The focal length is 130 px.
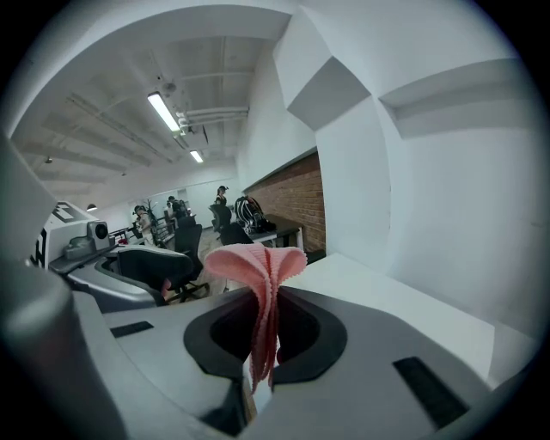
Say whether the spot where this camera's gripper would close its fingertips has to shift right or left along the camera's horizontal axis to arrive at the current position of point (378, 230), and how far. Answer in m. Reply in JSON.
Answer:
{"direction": "right", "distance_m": 0.440}

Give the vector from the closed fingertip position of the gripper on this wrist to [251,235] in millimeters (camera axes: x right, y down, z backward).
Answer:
(-246, 87, -1253)

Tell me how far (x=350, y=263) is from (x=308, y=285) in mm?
264

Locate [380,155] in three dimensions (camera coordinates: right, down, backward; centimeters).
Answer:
(39.8, -25.4, -38.3)

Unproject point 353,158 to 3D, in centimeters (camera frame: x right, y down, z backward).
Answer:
(35.3, -28.6, -50.1)

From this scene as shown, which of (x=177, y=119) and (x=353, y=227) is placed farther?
(x=177, y=119)

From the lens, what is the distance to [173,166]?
3.820 metres

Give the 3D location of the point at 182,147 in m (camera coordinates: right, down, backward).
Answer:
(-2.476, -1.995, -2.772)

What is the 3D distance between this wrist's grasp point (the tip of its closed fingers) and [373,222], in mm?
571

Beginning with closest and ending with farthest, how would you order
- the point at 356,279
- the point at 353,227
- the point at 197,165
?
the point at 356,279 → the point at 353,227 → the point at 197,165

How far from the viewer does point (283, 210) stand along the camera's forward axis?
6.360ft

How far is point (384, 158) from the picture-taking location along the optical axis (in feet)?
1.221

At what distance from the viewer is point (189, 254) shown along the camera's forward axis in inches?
54.51

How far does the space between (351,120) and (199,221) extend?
5087 millimetres

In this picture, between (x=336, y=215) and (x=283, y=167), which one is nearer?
(x=336, y=215)

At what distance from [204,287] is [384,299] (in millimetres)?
2032

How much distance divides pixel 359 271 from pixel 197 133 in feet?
12.093

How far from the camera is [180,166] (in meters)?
3.903

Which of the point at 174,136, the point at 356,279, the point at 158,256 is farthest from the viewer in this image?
the point at 174,136

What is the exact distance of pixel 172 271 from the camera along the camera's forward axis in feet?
0.446

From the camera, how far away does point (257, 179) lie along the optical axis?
7.912 ft

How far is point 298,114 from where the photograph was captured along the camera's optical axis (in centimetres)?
61.0

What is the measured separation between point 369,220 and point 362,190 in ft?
0.447

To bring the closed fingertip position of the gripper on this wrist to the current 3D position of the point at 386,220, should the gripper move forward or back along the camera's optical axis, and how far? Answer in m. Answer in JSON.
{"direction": "forward", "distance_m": 0.317}

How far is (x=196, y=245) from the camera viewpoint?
149.9cm

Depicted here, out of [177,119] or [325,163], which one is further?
[177,119]

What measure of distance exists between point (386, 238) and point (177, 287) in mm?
1816
